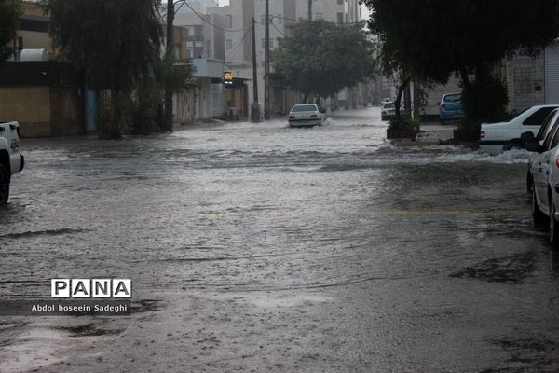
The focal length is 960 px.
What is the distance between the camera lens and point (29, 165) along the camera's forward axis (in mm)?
26516

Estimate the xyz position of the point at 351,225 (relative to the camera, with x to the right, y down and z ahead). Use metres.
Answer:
(0.95, 0.51, 12.69)

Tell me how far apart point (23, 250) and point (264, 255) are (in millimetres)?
2819

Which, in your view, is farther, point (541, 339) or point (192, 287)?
point (192, 287)

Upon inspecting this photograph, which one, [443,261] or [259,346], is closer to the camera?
[259,346]

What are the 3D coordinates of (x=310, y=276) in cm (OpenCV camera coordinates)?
(29, 85, 909)

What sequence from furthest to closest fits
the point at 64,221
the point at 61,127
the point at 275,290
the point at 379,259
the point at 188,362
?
the point at 61,127 → the point at 64,221 → the point at 379,259 → the point at 275,290 → the point at 188,362

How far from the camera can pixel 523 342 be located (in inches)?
256

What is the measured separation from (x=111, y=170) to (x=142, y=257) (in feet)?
46.0

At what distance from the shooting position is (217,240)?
1159cm

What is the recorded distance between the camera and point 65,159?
2884 cm

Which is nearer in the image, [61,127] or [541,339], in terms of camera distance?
[541,339]

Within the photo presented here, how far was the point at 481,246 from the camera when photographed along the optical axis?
10.7 m

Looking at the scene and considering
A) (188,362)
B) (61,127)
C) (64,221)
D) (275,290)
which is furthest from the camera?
(61,127)

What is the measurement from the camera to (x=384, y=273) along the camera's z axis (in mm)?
9172

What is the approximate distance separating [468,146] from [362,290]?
22.2 metres

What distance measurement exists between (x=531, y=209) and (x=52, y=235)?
682 centimetres

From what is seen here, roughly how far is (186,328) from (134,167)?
18106mm

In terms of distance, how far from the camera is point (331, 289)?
846cm

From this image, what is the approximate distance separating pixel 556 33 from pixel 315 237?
20626 millimetres

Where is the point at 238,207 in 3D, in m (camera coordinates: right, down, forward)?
(-0.65, 0.33, 15.11)

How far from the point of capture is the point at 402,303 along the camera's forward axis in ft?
25.6

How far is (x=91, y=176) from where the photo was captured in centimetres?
2206
